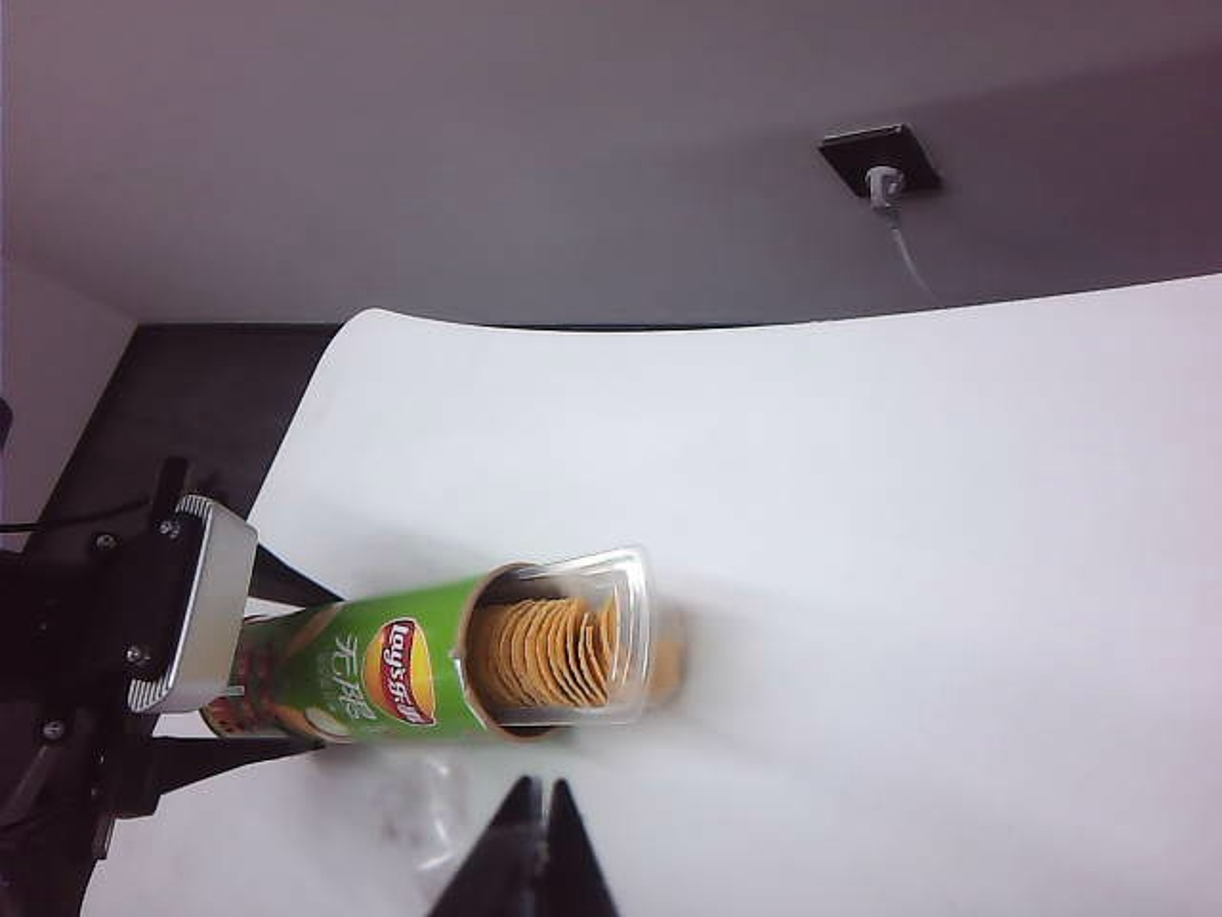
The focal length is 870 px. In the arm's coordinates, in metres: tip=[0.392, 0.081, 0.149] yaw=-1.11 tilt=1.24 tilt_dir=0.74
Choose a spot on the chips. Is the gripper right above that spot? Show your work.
Chips: pixel (552, 656)
Going straight down, the gripper lands: below the image
Gap right in the image ≈ -0.123 m
Gap up in the image ≈ 0.083 m
Image right, in the arm's axes = (cos(yaw), sin(yaw)) = (cos(-1.11), sin(-1.11)) = (0.445, -0.896)
Image up, in the arm's axes = (-sin(yaw), cos(yaw)) = (0.896, 0.445)
Move = gap right × image right + gap up × image up = -0.123 × (0.445, -0.896) + 0.083 × (0.896, 0.445) = (0.020, 0.147) m
New position = tip + move = (0.392, 0.081) + (0.020, 0.147) = (0.412, 0.228) m
Distance to move = √(0.020² + 0.147²) = 0.148 m
Lined up (within 0.02 m)? 0.148 ≥ 0.02, so no
